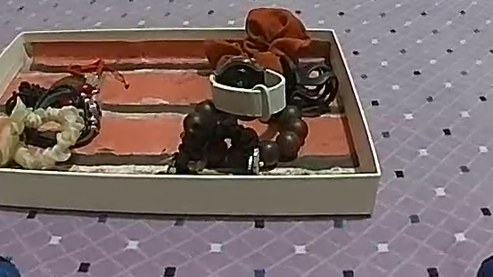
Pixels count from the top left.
> Does the wristwatch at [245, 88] measure wider than 0.08 m?
no
> left or right: which way does the tray at [340, 180] go to reach the wristwatch?
left
> If the tray at [340, 180] were slid to the wristwatch, which way would it move in the image, down or up?
up
